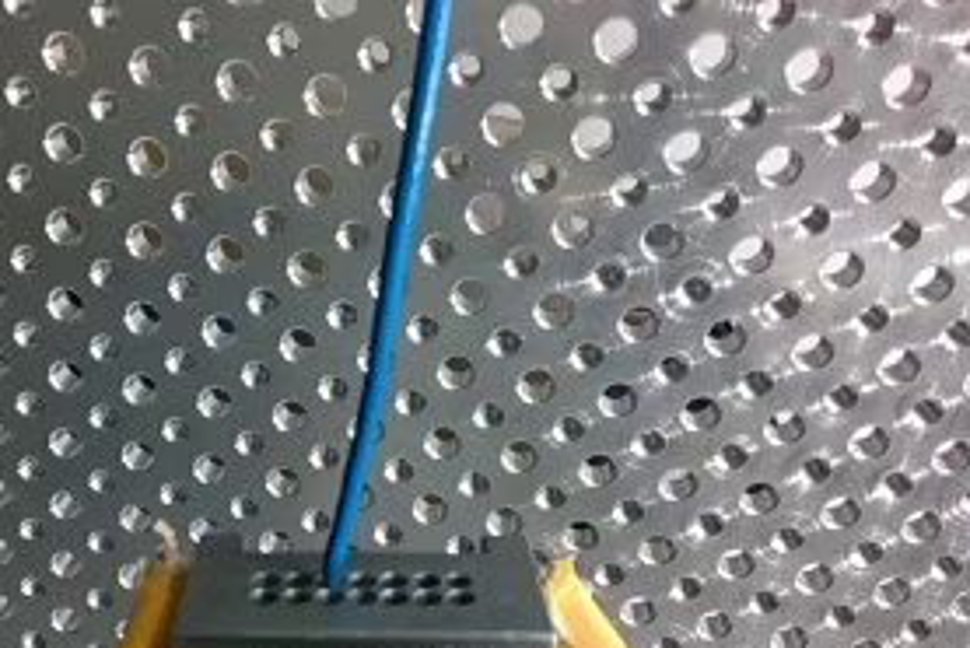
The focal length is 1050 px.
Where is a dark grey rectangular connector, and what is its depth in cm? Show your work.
Location: (418, 639)
Edge pixels: (176, 623), (551, 627)
Apparent size = √((551 − 176)² + (627 − 623)²) = 375 px
Real size ≈ 4.1 cm
Depth = focal length × real size / apparent size = 1050 × 4.1 / 375 = 11.5 cm
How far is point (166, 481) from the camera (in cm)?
28.8
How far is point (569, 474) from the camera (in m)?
0.270
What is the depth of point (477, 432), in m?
0.268
